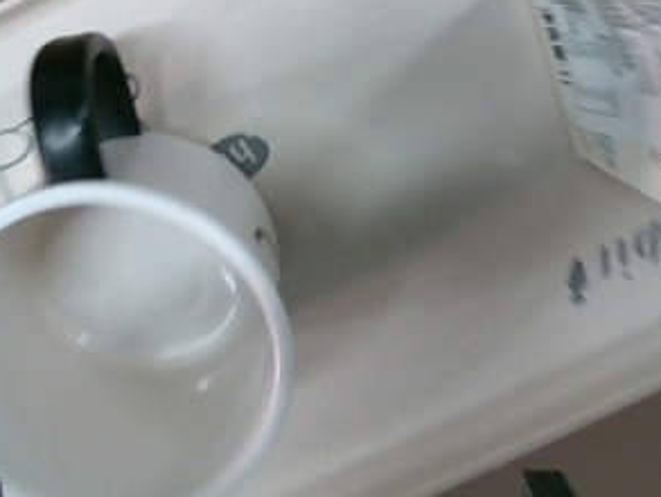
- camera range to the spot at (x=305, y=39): 11.2 inches
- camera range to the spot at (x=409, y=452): 13.3 inches
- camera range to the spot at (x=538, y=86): 11.6 inches
